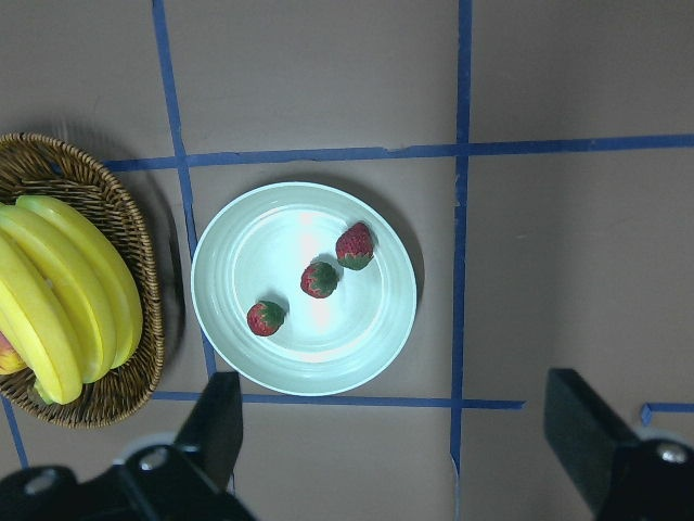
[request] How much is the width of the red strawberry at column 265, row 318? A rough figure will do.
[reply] Around 3 cm.
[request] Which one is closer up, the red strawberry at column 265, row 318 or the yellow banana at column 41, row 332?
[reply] The yellow banana.
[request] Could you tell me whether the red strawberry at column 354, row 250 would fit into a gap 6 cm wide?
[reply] Yes.
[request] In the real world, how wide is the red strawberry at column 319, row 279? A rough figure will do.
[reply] Around 3 cm.
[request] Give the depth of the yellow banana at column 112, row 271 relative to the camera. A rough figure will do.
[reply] Around 43 cm.
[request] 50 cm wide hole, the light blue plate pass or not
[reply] Yes.
